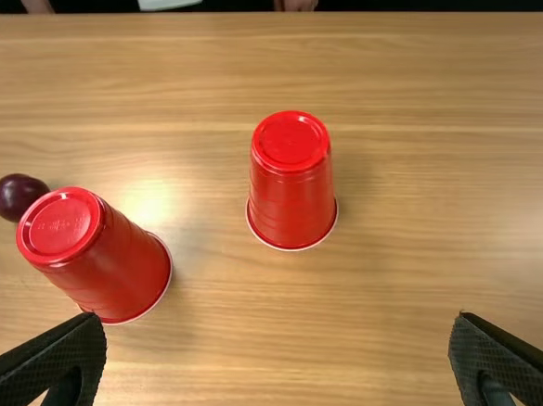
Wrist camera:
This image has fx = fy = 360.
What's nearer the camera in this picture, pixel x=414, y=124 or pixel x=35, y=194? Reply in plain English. Pixel x=35, y=194, it seems.
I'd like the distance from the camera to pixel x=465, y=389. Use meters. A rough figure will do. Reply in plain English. Its depth is about 0.09 meters.
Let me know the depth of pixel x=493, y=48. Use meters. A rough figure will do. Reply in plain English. The camera is 0.49 meters from pixel x=493, y=48.
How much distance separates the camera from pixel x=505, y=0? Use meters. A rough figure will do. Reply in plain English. Close to 0.65 meters.
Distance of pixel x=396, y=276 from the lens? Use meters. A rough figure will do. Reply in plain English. 0.34 meters.
